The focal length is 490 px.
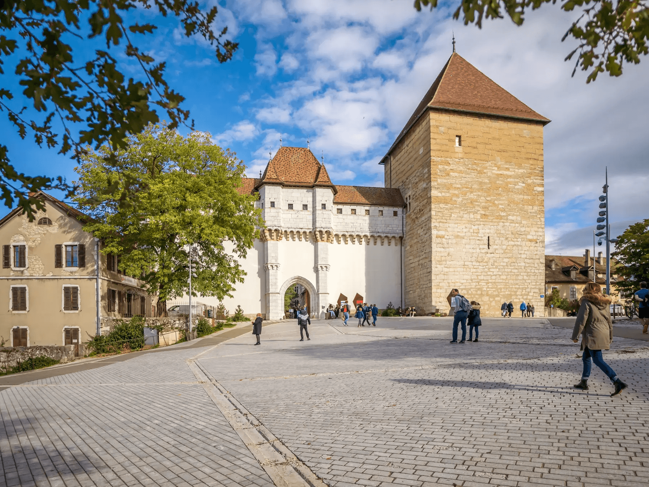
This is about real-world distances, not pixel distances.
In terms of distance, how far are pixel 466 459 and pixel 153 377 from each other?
9730 millimetres

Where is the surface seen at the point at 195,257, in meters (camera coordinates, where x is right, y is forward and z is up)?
(-7.81, 29.91, -0.86)

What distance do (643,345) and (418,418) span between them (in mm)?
9461

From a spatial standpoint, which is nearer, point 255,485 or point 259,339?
point 255,485

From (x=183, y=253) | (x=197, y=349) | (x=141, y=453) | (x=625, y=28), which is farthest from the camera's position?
(x=183, y=253)

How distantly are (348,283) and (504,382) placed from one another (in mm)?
36892

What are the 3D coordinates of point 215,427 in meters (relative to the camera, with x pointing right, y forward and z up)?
(-1.48, 6.68, -2.50)

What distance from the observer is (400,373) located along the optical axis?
34.4 ft

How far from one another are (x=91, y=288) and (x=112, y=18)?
29.4 meters

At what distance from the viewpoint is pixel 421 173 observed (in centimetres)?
4304

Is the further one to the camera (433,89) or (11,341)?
(433,89)

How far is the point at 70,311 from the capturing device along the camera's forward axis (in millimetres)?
28805

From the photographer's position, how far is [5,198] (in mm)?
4409

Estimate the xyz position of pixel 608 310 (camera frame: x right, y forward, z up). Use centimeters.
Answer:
(448, 770, -106)

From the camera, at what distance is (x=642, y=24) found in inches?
124

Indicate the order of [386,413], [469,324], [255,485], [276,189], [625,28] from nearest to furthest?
1. [625,28]
2. [255,485]
3. [386,413]
4. [469,324]
5. [276,189]

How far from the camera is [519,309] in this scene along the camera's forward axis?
40.4 meters

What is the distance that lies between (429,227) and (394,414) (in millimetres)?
34741

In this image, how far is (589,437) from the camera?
5200 mm

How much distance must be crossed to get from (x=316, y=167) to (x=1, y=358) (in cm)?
3202

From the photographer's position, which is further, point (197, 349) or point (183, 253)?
point (183, 253)

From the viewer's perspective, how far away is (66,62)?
360cm

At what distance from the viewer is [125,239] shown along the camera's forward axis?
93.3 ft
